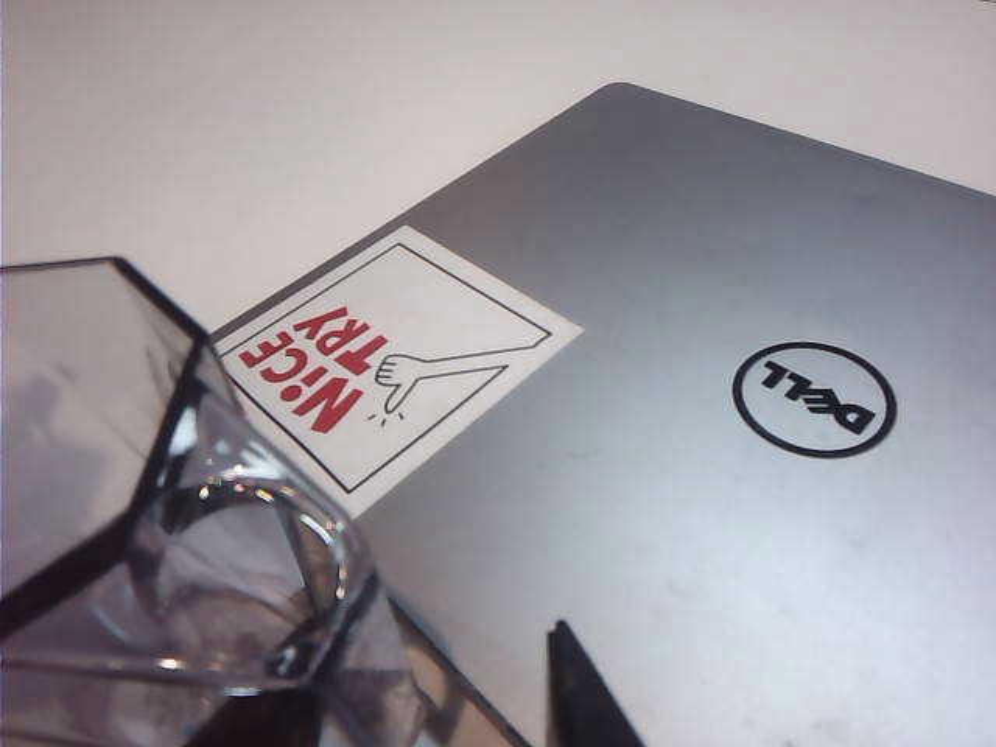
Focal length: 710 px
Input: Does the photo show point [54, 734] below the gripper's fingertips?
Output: yes
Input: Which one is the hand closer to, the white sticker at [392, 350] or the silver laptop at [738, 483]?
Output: the silver laptop
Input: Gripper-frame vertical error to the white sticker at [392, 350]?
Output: down by 2.8 cm
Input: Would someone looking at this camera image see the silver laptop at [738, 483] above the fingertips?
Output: yes
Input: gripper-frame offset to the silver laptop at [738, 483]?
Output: right by 6.4 cm / down by 3.3 cm / forward by 7.4 cm
